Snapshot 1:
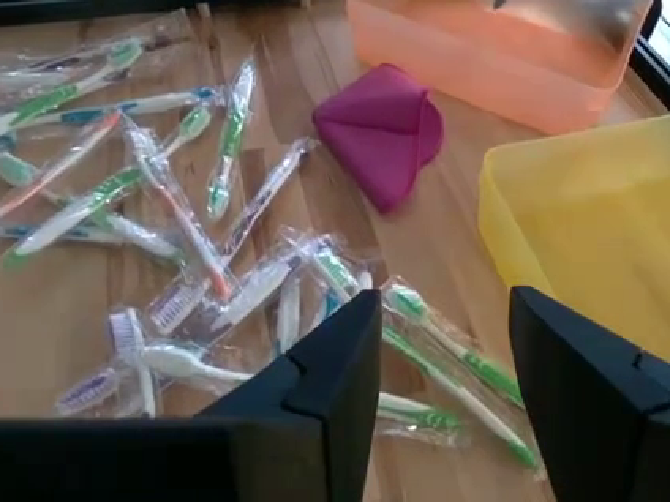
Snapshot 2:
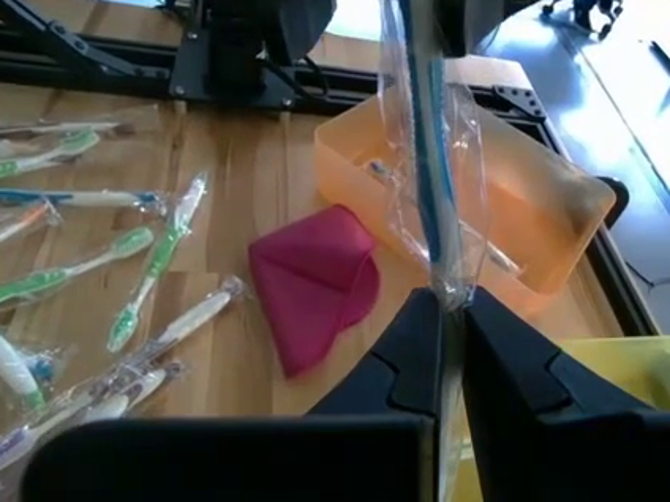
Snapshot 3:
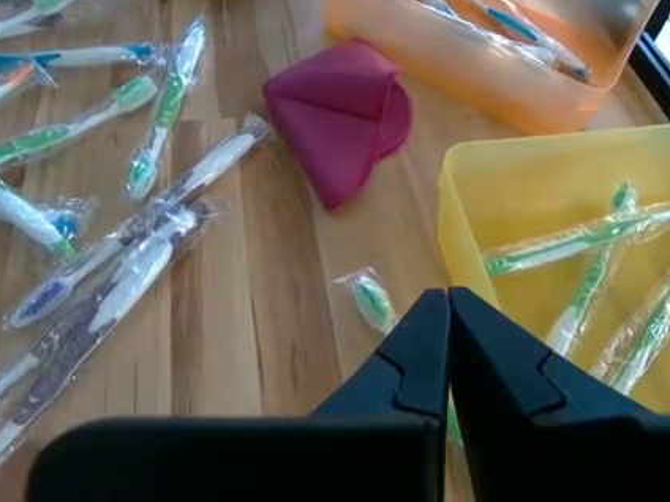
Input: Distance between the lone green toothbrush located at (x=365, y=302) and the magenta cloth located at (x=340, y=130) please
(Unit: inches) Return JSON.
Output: {"estimate_in": 5.3}
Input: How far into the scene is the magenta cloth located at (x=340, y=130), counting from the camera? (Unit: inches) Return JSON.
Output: {"estimate_in": 14.4}
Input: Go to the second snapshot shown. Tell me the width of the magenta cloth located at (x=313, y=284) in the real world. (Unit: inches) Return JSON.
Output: {"estimate_in": 3.9}
